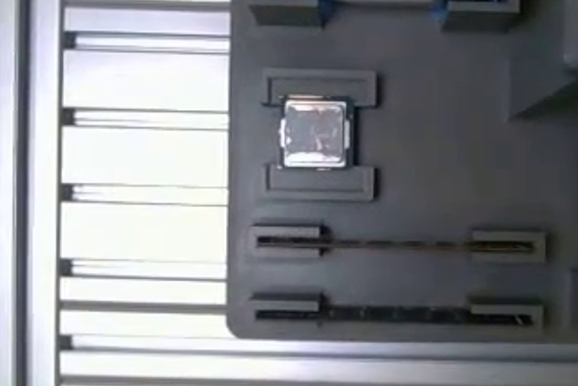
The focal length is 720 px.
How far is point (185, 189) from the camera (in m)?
0.37
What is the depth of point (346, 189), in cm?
35.9
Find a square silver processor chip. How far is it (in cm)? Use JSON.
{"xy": [314, 125], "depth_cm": 35.4}
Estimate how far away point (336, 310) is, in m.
0.36
